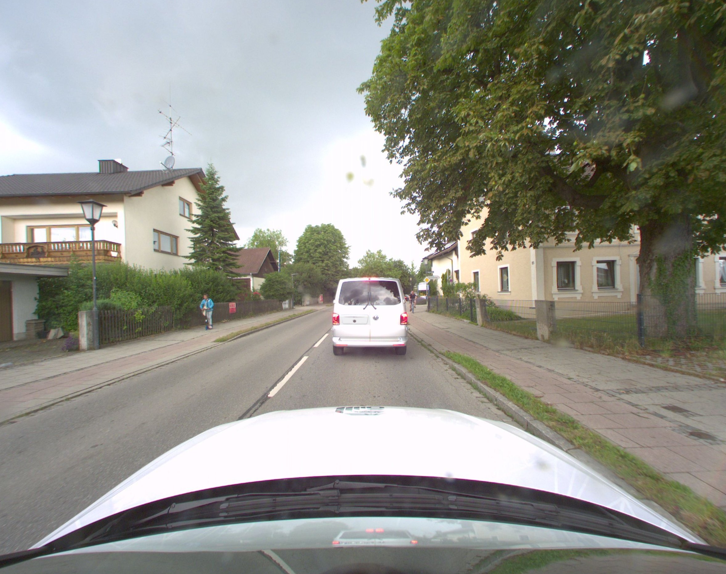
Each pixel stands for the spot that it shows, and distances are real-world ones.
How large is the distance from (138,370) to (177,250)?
16220 mm

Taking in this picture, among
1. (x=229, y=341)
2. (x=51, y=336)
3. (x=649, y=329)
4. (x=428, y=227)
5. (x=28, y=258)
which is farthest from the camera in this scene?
(x=28, y=258)

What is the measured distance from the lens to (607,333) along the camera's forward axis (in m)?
7.18

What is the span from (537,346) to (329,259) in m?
47.3

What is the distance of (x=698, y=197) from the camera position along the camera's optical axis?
593 centimetres

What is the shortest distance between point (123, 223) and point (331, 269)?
3708 cm

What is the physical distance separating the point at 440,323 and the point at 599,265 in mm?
8546

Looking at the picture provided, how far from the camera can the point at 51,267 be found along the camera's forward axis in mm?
12581

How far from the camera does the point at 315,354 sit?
7573mm

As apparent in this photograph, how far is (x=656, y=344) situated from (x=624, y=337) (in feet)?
2.03

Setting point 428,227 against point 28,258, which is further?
point 28,258

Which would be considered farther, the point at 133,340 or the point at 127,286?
the point at 127,286

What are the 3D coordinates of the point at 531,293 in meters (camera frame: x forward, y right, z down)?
(14.92, 8.27, 0.33)

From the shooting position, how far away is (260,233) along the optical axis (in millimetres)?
49609

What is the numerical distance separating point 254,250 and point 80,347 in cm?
3989

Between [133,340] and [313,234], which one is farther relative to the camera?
[313,234]

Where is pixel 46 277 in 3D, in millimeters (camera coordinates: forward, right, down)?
(11980, -13038, -386)

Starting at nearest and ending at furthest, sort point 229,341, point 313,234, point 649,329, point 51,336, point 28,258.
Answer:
point 649,329, point 229,341, point 51,336, point 28,258, point 313,234

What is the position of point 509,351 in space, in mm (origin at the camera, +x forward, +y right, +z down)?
(7195, 3479, 1525)

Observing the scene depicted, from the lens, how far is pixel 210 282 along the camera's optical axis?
16.6 meters

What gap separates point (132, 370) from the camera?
6.16 meters

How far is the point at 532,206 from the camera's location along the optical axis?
5.78 meters

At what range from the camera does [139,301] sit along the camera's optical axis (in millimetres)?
11174
